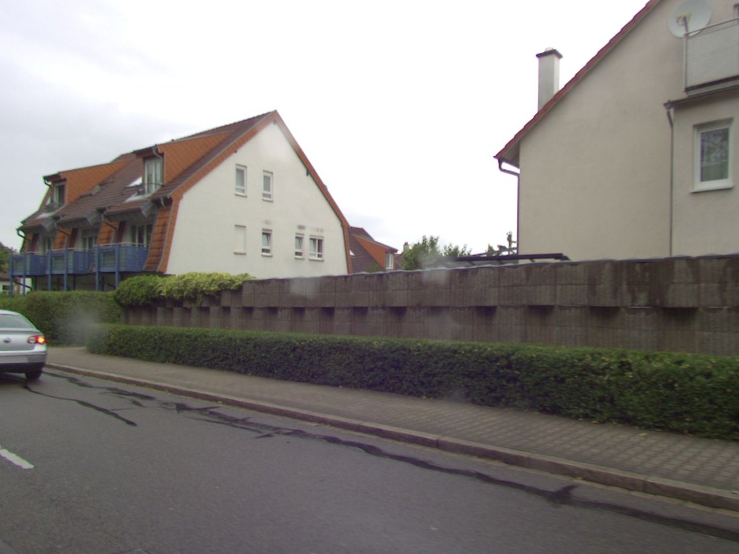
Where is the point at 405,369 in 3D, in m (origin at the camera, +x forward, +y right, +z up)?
(9.07, 0.57, -1.44)

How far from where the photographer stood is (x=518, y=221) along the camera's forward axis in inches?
606

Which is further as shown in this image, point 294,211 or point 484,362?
point 294,211

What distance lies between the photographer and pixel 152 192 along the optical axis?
26.6 meters

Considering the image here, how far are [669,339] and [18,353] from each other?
10336 millimetres

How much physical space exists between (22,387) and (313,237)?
22.4 m

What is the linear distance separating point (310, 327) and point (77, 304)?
1284 cm

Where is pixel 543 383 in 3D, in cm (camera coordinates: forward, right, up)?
(760, 230, -138)

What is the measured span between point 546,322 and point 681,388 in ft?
7.84

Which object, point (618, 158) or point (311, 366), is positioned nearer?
point (311, 366)

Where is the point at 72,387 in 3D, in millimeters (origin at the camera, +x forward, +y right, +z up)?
(10491, -5607, -2031)

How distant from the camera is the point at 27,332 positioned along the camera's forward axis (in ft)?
32.7

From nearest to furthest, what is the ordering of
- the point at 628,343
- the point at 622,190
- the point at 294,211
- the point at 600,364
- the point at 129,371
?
the point at 600,364 < the point at 628,343 < the point at 129,371 < the point at 622,190 < the point at 294,211

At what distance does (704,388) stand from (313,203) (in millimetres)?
26765

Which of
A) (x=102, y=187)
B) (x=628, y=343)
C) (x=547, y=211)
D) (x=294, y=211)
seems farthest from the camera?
(x=102, y=187)

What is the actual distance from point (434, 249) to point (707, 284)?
69.3 feet

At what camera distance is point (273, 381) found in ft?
36.0

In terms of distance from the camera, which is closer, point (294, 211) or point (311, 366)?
point (311, 366)

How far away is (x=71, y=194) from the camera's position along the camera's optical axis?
1265 inches

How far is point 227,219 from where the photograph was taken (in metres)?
26.8

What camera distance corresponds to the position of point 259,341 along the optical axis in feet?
37.8

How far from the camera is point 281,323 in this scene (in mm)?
12709

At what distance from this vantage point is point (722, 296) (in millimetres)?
7192
